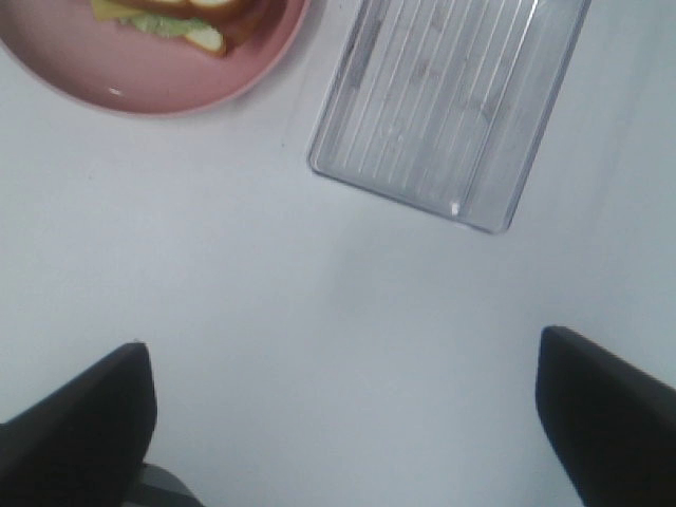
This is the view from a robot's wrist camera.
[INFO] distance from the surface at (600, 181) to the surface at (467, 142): 10 cm
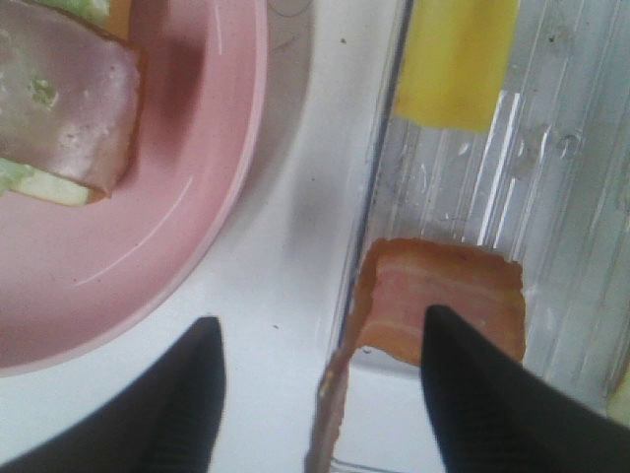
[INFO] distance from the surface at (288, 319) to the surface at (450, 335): 9 cm
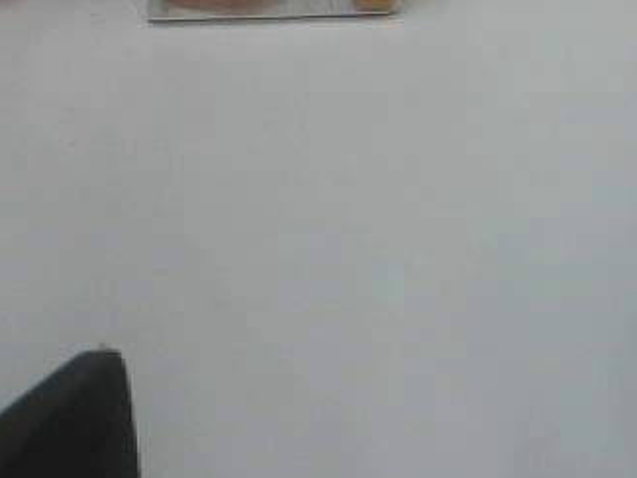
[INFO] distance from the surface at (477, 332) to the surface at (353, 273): 5 cm
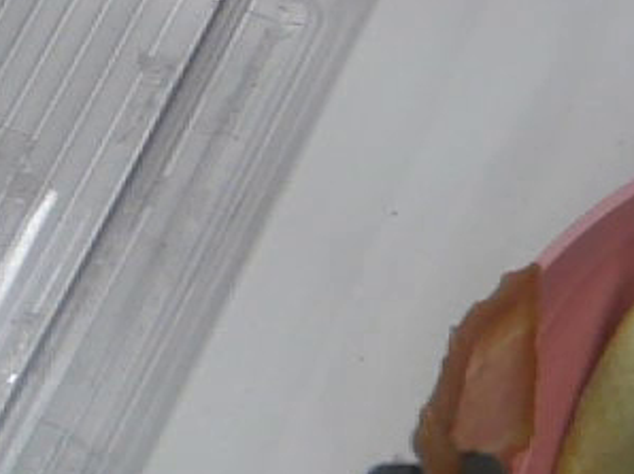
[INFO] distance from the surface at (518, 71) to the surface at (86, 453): 15 cm
